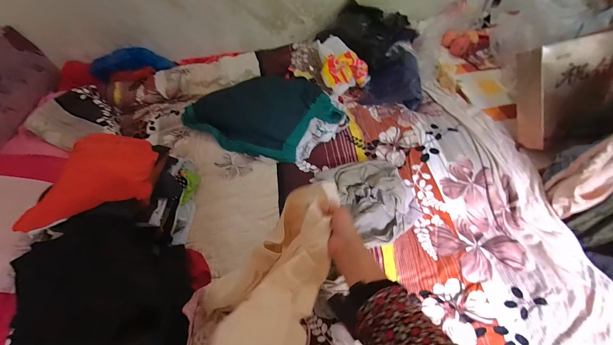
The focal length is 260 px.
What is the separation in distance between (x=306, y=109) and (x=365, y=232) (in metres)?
0.552

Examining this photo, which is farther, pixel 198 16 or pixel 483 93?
pixel 198 16

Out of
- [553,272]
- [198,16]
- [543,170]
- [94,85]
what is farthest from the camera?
[198,16]

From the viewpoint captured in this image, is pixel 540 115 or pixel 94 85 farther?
pixel 94 85

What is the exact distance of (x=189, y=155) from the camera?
101.8 centimetres

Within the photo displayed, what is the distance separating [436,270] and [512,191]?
1.137 feet

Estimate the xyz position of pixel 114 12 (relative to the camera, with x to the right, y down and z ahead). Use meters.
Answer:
(-0.851, -0.706, 1.166)

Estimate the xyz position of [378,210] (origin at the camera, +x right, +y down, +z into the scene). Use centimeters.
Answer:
(22.2, 11.7, 80.6)

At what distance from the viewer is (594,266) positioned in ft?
2.489

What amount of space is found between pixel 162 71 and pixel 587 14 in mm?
1632

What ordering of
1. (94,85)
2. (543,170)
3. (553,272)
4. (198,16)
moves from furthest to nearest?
(198,16)
(94,85)
(543,170)
(553,272)

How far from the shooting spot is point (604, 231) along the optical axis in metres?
0.746

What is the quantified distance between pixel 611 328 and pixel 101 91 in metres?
1.827

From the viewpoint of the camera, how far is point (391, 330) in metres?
0.327

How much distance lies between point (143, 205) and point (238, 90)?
1.998 ft

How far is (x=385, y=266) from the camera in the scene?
31.13 inches

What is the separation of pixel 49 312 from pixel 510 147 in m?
1.285

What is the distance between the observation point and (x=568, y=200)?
2.322 ft

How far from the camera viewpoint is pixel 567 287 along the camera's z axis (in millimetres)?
719

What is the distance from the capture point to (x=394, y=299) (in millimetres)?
354

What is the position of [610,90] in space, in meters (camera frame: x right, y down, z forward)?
(0.857, -0.232, 0.743)

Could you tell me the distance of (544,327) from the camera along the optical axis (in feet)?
2.211

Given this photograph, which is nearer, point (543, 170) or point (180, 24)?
point (543, 170)
